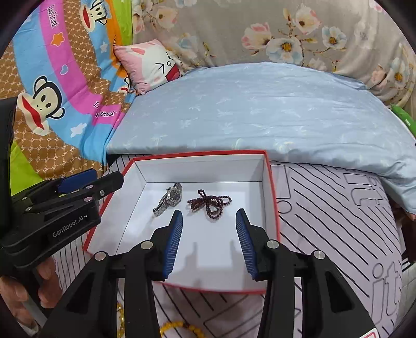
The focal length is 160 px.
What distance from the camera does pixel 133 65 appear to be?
0.627m

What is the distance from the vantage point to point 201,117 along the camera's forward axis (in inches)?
15.08

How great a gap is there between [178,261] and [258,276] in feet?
0.504

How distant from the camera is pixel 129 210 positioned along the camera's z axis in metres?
0.248

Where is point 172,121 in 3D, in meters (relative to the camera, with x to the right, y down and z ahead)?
(-0.095, -0.140, 0.397)

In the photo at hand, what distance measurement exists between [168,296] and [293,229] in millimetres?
186

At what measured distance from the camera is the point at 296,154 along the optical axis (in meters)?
0.255

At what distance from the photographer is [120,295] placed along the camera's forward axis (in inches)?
6.01

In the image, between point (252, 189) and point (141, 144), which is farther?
point (141, 144)

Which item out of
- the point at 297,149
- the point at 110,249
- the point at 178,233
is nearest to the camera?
the point at 178,233

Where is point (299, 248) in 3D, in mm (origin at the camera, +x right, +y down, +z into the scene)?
(117, 95, 168)

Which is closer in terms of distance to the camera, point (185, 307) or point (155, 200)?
point (185, 307)

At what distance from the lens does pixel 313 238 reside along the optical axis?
172 millimetres

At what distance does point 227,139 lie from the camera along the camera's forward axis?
0.986ft

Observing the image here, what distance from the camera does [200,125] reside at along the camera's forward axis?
356 mm

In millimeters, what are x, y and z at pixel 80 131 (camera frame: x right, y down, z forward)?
(-401, -135, 372)

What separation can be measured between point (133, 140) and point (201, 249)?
0.310 m

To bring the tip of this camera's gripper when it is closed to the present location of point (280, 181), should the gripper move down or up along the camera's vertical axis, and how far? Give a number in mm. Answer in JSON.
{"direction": "up", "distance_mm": 27}

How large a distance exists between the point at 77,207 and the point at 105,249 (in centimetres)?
15.9

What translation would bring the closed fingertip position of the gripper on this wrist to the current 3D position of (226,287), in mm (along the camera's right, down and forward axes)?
(19, 96, 26)

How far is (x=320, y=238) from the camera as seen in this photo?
0.168 metres

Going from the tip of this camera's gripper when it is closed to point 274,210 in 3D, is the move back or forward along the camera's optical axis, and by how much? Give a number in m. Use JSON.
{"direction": "forward", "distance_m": 0.026}

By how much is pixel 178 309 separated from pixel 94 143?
1.518 ft

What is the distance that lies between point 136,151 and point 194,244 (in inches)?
10.62

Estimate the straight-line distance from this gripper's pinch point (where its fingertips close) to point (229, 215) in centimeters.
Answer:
10.3

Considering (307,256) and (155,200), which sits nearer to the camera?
(307,256)

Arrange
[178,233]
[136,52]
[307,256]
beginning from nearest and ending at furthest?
[307,256] < [178,233] < [136,52]
